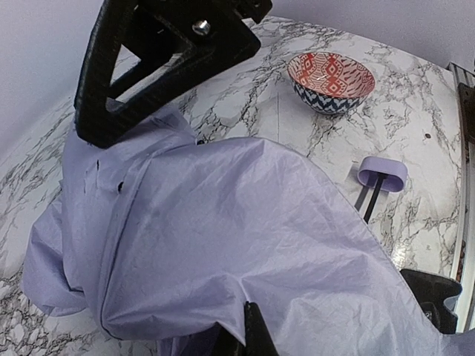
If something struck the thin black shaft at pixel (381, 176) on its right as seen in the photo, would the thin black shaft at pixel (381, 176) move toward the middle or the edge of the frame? the middle
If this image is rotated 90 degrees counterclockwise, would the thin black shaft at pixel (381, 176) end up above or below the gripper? above
